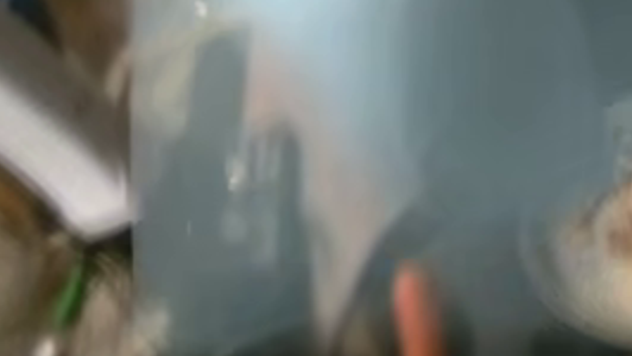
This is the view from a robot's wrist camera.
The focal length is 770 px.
nearer the camera? pixel 15,62 or pixel 62,290
=> Looks like pixel 15,62.
How far do you reckon pixel 1,112 is from pixel 117,191?
=> It comes to 7.9cm.
Depth estimate for pixel 34,333, please.
=> Somewhere near 225.0cm.
Calculate the distance from pixel 34,333 to pixel 15,62.
=> They're about 199.5cm apart.
Tell me how far into the scene pixel 117,191 sits, measured from the camera.
=> 45.9cm or so.
Find the depth of pixel 1,112.
=> Roughly 41.5cm.
